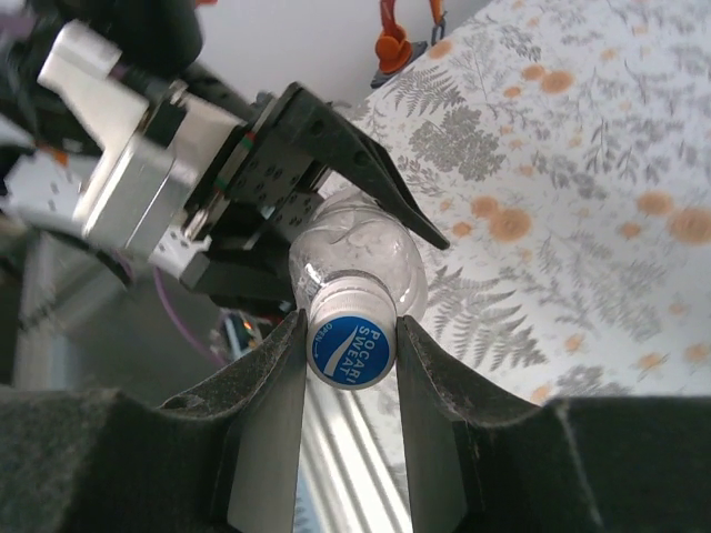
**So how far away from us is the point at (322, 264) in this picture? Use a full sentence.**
The point at (322, 264) has a depth from the camera of 19.7 centimetres.

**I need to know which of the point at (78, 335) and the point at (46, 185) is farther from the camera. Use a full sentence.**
Of the point at (78, 335) and the point at (46, 185), the one sitting further away is the point at (78, 335).

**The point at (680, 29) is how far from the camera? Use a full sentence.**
From the viewpoint of this photo, the point at (680, 29) is 52.3 centimetres away.

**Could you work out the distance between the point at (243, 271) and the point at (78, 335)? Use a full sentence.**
The vector from the point at (243, 271) to the point at (78, 335) has a length of 72.5 centimetres.

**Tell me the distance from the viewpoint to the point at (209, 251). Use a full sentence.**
By my estimate, the point at (209, 251) is 23.5 centimetres from the camera.

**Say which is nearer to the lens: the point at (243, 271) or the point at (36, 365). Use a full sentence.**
Looking at the point at (243, 271) and the point at (36, 365), the camera sits closer to the point at (243, 271).

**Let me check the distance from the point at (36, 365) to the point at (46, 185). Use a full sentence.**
The Euclidean distance from the point at (36, 365) to the point at (46, 185) measures 56.4 centimetres.

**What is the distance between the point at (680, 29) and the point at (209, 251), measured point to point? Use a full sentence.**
The distance separating the point at (680, 29) and the point at (209, 251) is roughly 61.6 centimetres.

